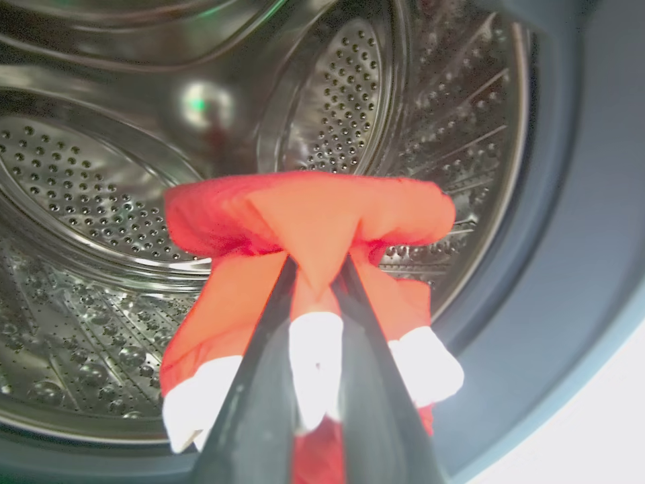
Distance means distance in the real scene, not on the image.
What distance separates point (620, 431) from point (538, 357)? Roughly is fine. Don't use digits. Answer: Ten centimetres
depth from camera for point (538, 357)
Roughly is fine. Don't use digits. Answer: Nineteen centimetres
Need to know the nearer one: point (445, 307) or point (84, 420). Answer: Point (84, 420)
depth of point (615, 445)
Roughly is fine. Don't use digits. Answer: Twenty-two centimetres
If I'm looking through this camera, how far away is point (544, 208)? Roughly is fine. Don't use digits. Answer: Nineteen centimetres
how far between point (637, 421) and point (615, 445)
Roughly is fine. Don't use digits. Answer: Two centimetres
